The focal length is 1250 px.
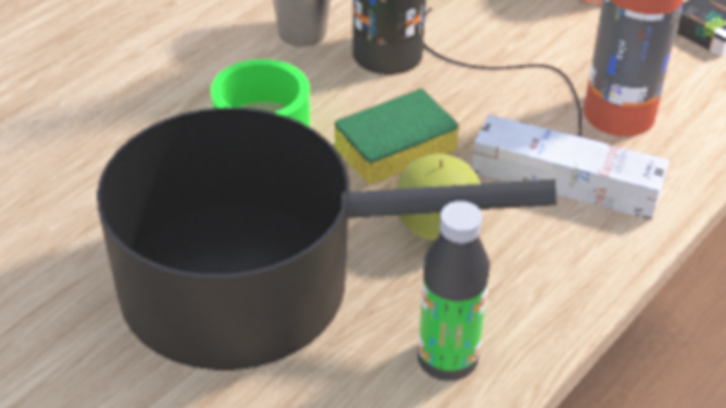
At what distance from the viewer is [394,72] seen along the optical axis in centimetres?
131.2

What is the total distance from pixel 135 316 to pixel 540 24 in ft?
1.952

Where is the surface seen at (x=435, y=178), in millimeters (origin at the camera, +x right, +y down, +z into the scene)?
(63, -23, 1096)

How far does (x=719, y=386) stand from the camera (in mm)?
2195

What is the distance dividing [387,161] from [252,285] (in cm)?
26.4

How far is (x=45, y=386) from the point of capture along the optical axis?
3.344 ft

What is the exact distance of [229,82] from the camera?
1240 millimetres

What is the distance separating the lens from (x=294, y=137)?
3.585 feet

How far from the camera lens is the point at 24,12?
4.525ft

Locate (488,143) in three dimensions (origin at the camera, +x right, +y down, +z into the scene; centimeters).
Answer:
(11.8, -5.8, 117.9)

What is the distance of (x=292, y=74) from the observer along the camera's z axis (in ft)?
4.054

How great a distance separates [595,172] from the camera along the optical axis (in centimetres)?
115.1

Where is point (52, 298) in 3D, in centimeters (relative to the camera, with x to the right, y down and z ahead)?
(-26.1, 8.0, 108.7)

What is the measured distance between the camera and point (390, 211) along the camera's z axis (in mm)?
1009
